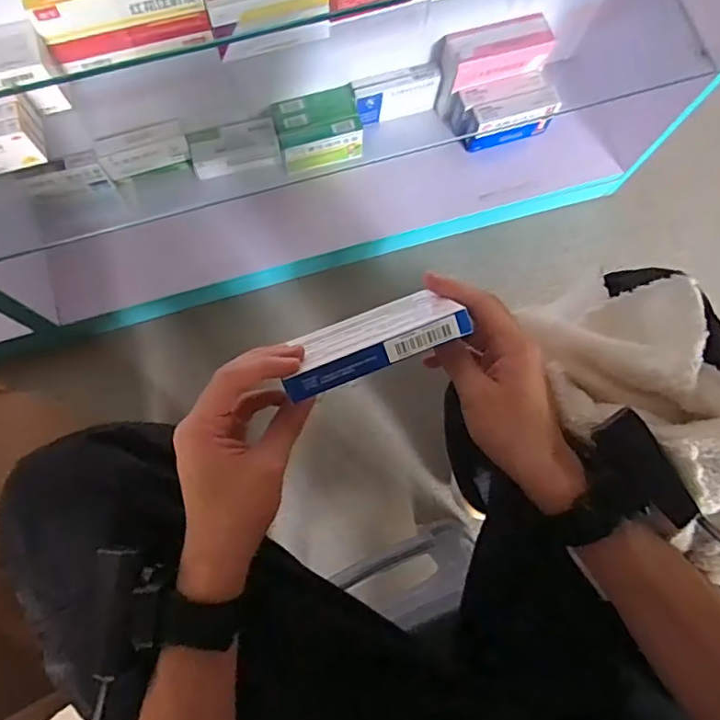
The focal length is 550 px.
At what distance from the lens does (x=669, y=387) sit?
0.358 meters

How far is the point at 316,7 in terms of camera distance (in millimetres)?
679

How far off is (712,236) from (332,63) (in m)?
0.785

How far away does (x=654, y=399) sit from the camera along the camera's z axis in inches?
14.58

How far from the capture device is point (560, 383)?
0.387 meters

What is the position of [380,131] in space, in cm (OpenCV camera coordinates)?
(3.4, -40.0, 96.0)

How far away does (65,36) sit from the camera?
0.623 meters

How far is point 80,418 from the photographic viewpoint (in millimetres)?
863

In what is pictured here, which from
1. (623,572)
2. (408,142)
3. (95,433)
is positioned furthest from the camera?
(408,142)

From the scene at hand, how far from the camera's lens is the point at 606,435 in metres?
0.351

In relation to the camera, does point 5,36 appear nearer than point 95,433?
No

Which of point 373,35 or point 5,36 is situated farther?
point 373,35

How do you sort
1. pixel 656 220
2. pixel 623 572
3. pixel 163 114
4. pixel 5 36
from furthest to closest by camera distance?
pixel 656 220, pixel 163 114, pixel 5 36, pixel 623 572

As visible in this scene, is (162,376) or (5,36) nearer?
(5,36)

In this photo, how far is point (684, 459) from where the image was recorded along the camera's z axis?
0.342 metres

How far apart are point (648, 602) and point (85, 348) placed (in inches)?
32.49

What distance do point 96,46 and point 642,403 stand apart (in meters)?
0.707

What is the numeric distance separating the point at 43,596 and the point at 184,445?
5.37 inches

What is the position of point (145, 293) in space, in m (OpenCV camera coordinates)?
(-0.359, -0.111, 0.905)

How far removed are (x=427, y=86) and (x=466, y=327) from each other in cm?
71.5

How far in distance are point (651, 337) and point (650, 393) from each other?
0.133 feet

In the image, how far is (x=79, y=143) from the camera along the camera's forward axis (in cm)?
82.2

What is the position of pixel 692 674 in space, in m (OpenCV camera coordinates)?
(0.197, 0.187, 0.341)
